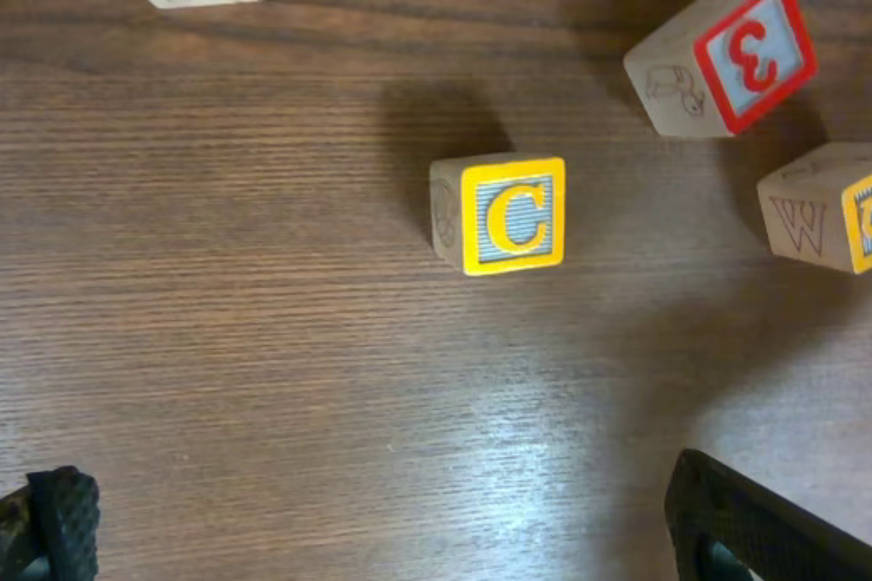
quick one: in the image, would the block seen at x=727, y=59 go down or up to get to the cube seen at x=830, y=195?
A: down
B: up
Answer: A
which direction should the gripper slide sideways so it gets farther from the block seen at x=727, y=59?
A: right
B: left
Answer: B
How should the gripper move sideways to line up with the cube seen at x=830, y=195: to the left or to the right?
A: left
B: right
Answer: B
